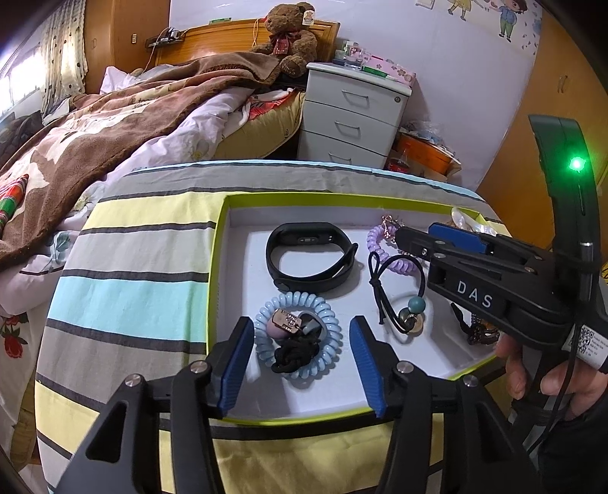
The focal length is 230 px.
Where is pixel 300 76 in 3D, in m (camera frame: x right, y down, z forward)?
(-0.003, -0.755, 0.735)

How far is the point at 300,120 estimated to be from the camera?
2.714 ft

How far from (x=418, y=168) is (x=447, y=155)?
0.175 metres

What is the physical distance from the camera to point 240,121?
60.0 cm

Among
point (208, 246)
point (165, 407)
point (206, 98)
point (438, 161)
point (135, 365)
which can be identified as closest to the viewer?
point (165, 407)

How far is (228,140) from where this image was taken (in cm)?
57.6

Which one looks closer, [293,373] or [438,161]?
[293,373]

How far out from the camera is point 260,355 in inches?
4.83

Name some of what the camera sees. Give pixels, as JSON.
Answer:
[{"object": "pale blue spiral hair tie", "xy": [332, 339]}]

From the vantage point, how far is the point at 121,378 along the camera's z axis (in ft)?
0.330

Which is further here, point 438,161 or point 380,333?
point 438,161

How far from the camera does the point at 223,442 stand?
93 millimetres

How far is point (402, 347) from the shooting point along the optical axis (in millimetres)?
140

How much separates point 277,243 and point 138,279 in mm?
110

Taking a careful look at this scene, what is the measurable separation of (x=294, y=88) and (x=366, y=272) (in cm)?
95.5

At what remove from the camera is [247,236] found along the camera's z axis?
17.9cm

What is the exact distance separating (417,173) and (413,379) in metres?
1.142

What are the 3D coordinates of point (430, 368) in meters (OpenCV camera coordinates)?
(0.090, 0.074, 0.132)
